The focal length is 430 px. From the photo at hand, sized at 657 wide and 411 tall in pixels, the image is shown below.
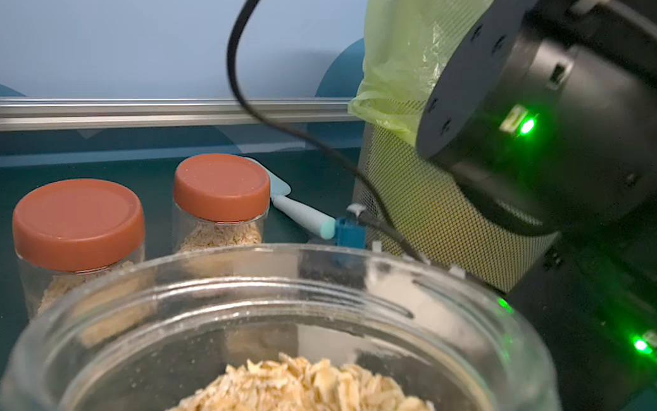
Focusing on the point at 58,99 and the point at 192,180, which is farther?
the point at 58,99

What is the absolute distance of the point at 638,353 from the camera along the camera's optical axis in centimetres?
16.5

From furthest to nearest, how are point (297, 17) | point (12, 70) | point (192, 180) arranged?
point (297, 17)
point (12, 70)
point (192, 180)

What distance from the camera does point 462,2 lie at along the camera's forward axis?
0.328m

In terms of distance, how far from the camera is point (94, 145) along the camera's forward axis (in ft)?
1.714

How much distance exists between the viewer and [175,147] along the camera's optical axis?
1.918 ft

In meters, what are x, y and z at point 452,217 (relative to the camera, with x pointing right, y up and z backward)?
(0.107, -0.011, -0.397)

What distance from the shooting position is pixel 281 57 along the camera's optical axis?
641 millimetres

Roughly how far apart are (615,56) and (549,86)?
1.8 cm

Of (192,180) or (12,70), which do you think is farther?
(12,70)

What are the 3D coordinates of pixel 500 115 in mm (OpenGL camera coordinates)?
(53, 26, -142)

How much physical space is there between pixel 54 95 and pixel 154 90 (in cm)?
12.3

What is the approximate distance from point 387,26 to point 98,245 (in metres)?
0.282

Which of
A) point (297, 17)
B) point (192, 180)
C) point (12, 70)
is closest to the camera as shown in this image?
point (192, 180)

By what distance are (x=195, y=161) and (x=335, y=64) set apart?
16.81 inches

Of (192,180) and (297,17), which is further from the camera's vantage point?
(297,17)

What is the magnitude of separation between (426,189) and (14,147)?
0.474 metres

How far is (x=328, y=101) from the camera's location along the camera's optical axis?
26.36 inches

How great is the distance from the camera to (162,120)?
54.4 cm

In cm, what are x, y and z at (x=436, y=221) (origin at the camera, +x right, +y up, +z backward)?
(9.5, -1.4, -40.5)

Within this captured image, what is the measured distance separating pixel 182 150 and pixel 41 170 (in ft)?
0.596

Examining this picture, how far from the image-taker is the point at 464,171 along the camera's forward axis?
155mm

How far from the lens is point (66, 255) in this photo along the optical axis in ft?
0.705
